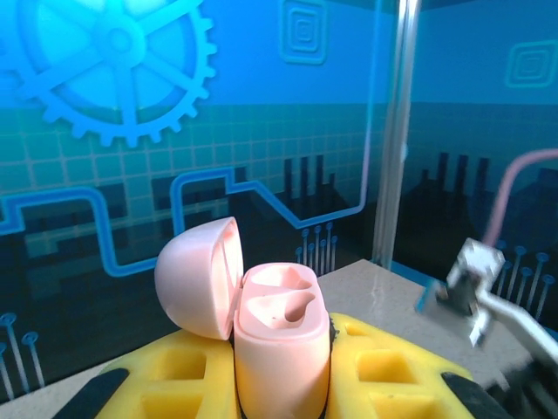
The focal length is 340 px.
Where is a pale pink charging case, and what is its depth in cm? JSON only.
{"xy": [279, 349], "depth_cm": 6.1}
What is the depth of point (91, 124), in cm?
46.9
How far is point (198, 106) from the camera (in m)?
0.552
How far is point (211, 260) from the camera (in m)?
0.066
